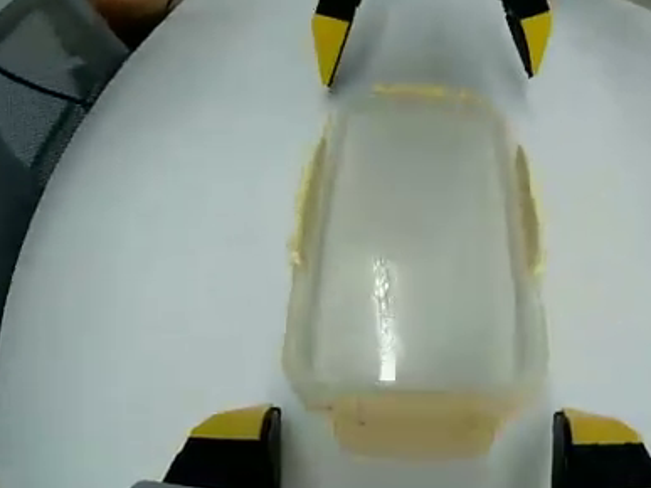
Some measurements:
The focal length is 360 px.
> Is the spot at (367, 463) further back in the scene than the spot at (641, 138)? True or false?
False
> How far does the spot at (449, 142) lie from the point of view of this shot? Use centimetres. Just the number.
19
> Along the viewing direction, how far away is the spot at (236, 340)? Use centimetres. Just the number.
16
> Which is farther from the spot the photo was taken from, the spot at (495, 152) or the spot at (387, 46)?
spot at (387, 46)
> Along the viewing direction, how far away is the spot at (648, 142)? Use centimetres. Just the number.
18
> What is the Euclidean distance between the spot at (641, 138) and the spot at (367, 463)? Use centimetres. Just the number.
28
